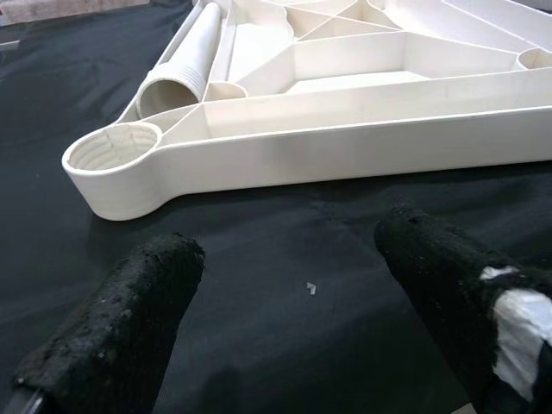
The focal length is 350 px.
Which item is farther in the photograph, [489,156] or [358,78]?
[358,78]

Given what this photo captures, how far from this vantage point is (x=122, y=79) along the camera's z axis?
1.239ft

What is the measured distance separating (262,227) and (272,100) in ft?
0.289

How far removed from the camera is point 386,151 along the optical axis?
19.4cm

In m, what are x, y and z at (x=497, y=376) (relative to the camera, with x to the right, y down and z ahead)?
(0.037, 0.030, 0.061)

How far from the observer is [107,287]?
2.68 inches

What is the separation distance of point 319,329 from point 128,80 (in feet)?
1.137

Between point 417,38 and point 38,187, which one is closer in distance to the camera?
point 38,187

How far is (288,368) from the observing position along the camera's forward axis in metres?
0.129

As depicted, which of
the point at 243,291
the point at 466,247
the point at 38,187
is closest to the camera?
the point at 466,247

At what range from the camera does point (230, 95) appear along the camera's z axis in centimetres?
24.5

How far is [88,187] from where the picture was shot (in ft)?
0.576

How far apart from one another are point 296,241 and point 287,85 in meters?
0.185

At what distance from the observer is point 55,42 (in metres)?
0.540

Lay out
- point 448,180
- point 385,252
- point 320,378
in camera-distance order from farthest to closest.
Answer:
point 448,180 > point 320,378 > point 385,252

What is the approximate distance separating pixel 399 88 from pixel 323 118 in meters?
0.051

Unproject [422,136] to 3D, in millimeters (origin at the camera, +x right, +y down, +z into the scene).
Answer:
(76, -37, 190)

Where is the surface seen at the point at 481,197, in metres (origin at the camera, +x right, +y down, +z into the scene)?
(0.105, -0.004, 0.184)

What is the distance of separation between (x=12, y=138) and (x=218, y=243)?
243mm

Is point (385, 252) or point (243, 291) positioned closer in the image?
point (385, 252)

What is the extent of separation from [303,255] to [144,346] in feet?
0.345

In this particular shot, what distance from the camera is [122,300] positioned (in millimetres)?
65

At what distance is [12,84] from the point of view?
1.327 feet
